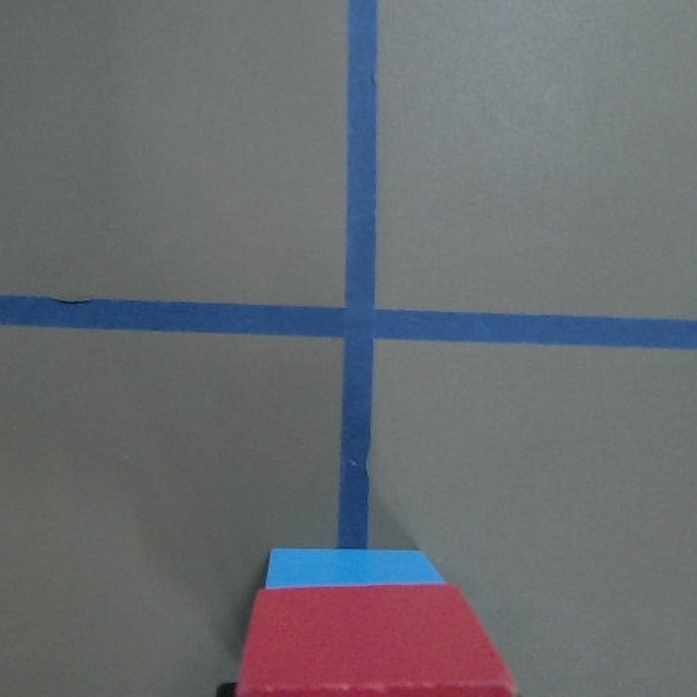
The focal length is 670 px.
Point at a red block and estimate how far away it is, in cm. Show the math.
Position in the image: (336, 639)
Endpoints: (247, 640), (490, 640)
Size in pixels = 490 − 247 = 243 px
Real size ≈ 5.2 cm
Distance = focal length × real size ÷ size in pixels = 670 × 5.2 ÷ 243 = 14.3 cm
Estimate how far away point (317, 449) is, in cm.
22.6
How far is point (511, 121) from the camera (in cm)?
23.3
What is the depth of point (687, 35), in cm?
23.6
